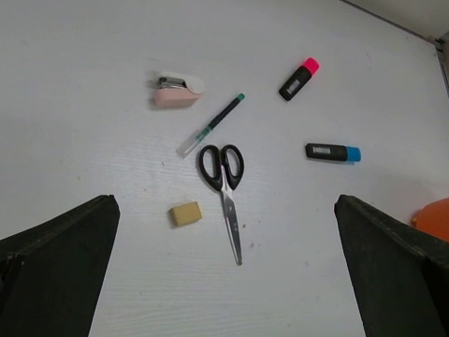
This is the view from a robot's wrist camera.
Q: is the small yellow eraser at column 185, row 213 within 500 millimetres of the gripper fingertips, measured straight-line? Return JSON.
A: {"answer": true}
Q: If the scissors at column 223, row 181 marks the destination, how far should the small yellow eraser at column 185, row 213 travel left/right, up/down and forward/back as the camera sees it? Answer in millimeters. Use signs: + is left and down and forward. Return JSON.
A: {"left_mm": -42, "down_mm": -36, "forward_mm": 47}
